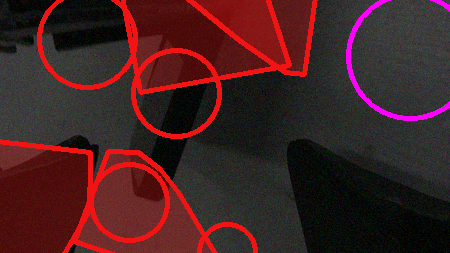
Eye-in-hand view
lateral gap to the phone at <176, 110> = Left: 0.5 centimeters
